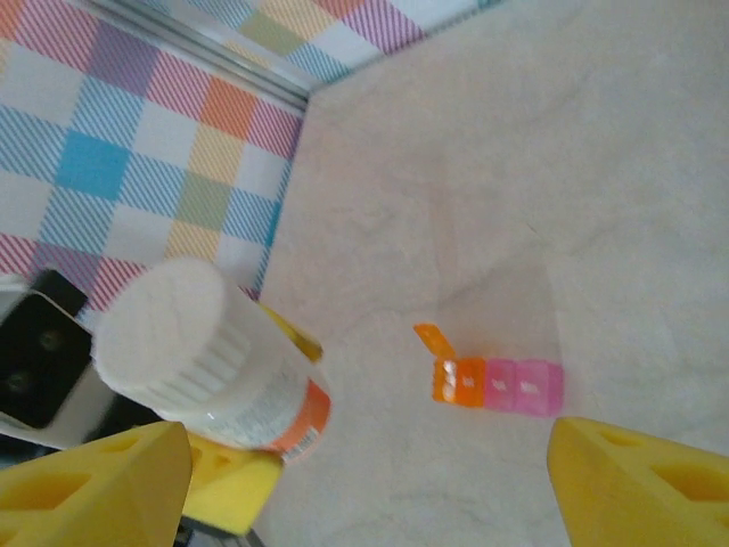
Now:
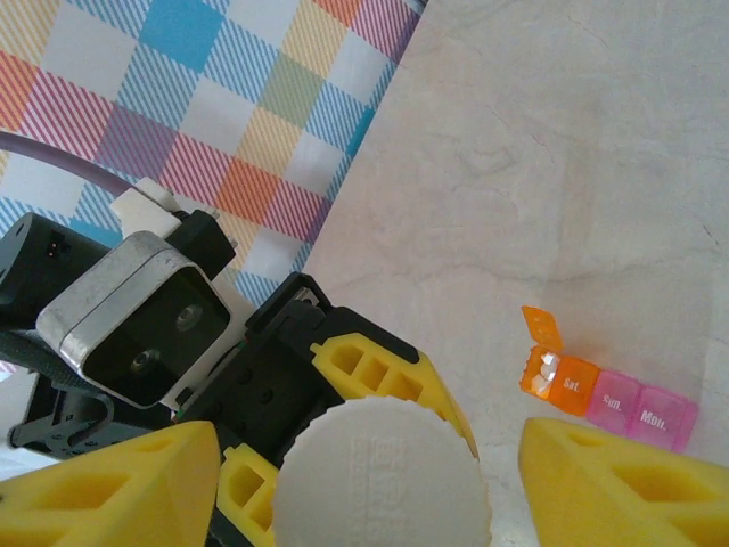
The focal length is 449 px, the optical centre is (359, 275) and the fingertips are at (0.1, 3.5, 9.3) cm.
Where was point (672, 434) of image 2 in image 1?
[546, 395]
